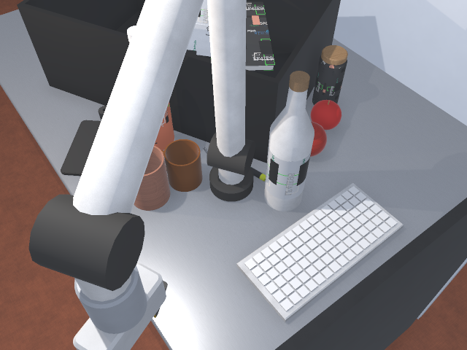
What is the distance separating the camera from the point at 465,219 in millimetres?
736

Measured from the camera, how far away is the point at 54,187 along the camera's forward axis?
2.066 meters

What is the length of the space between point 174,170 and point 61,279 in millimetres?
1153

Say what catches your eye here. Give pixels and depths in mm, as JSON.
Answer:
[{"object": "keyboard", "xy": [318, 250], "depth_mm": 809}, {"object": "mug", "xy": [186, 173], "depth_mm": 869}]

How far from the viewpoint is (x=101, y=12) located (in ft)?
3.904

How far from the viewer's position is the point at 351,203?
87.7 centimetres

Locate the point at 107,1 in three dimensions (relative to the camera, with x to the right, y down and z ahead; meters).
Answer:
(-0.337, -0.466, 1.198)

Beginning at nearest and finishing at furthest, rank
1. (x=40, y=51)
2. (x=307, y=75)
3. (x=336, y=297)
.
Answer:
1. (x=307, y=75)
2. (x=336, y=297)
3. (x=40, y=51)

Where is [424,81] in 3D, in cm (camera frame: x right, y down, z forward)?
(48.8, -24.0, 114.5)

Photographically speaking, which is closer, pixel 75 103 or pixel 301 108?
pixel 301 108

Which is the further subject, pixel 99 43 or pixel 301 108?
pixel 99 43

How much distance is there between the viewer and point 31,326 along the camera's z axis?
165.7cm

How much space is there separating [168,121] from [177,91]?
7.5 cm

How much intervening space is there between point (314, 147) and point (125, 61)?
22.95 inches

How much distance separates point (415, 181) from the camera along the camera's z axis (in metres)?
0.932

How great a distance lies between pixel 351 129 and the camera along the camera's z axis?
102.7 centimetres

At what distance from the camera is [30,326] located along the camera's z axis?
165.7cm

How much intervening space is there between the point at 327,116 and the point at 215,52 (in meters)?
0.415
